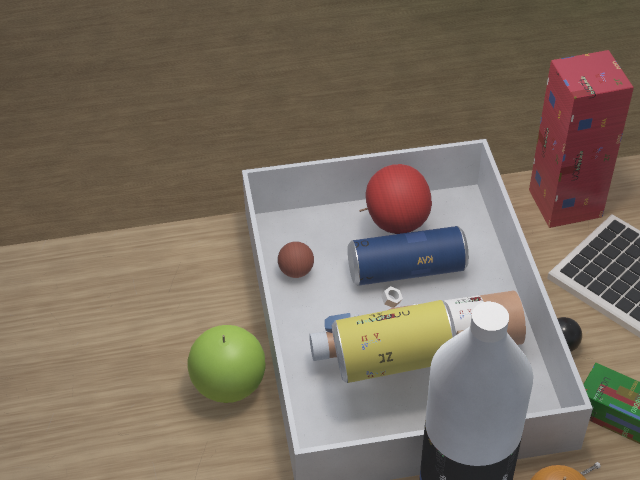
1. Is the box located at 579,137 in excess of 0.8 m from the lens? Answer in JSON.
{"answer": true}
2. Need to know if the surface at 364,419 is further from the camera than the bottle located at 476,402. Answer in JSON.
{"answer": true}
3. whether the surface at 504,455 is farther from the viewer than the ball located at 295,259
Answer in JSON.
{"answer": false}
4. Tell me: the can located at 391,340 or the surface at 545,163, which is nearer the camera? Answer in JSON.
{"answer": "can located at 391,340"}
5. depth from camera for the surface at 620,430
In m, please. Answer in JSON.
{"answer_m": 1.2}
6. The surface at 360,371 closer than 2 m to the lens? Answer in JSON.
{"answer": true}
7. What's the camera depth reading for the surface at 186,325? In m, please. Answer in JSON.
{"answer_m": 1.3}
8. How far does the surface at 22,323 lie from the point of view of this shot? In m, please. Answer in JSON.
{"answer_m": 1.4}
